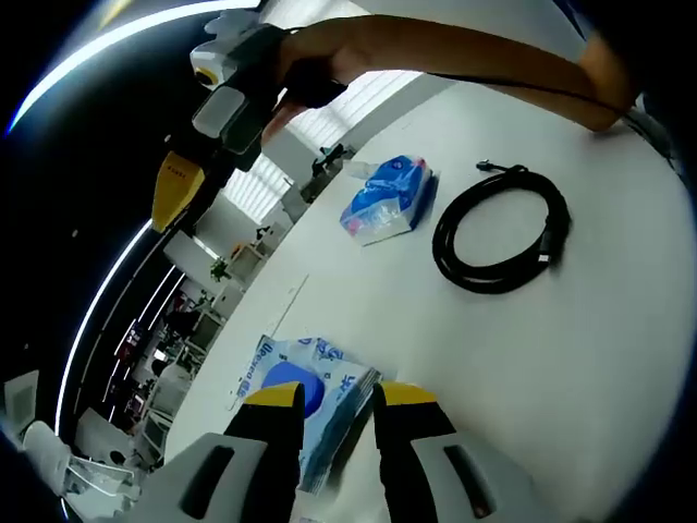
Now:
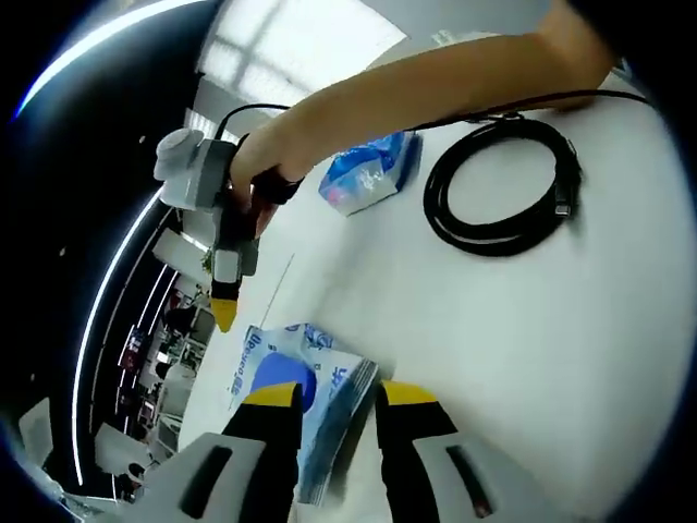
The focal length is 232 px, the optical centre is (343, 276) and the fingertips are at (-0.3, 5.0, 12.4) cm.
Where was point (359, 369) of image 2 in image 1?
[365, 377]
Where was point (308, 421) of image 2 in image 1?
[313, 422]
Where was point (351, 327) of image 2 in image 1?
[360, 342]
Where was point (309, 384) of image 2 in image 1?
[317, 390]
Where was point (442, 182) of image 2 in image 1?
[450, 226]
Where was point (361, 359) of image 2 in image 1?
[368, 368]
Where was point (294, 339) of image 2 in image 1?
[306, 351]
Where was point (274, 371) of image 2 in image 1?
[283, 377]
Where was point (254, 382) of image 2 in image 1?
[262, 386]
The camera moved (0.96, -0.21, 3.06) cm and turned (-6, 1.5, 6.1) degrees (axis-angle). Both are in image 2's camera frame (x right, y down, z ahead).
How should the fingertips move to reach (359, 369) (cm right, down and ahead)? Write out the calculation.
Match in image 1: (365, 377)
Lens distortion: too large to triangulate
Depth by eye ≈ 13.4 cm
Right of the camera ≈ 1.0 cm
Down from the camera ≈ 5.8 cm
From the fingertips = (right, down, depth) − fingertips = (1.0, 5.8, 13.4) − (-0.3, 5.0, 12.4) = (1.3, 0.8, 1.0) cm
Is that point where the fingertips would close? maybe
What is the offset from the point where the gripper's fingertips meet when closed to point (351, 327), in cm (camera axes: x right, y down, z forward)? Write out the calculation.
Match in image 1: (360, 342)
Lens distortion: too large to triangulate
Depth by eye ≈ 18.8 cm
Right of the camera = (x − centre x) × depth / focal length = (351 − 343) × 18.8 / 232 = 0.6 cm
Down from the camera = (y − centre y) × depth / focal length = (327 − 276) × 18.8 / 232 = 4.1 cm
From the fingertips = (right, down, depth) − fingertips = (0.6, 4.1, 18.8) − (-0.3, 5.0, 12.4) = (0.9, -0.9, 6.4) cm
Is that point where the fingertips would close? no
